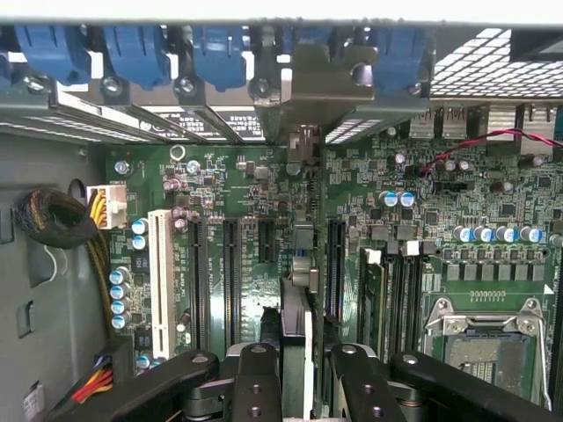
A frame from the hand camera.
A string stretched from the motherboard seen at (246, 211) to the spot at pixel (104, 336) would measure 11.6 centimetres.
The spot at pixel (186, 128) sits 14.9 centimetres from the camera.
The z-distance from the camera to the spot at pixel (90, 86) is 9.2 centimetres.
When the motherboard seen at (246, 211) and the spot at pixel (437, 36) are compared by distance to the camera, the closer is the spot at pixel (437, 36).
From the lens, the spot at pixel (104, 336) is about 21.0 centimetres away.
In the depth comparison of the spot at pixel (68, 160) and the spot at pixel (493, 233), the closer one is the spot at pixel (68, 160).
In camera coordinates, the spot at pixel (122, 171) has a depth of 20.1 centimetres.
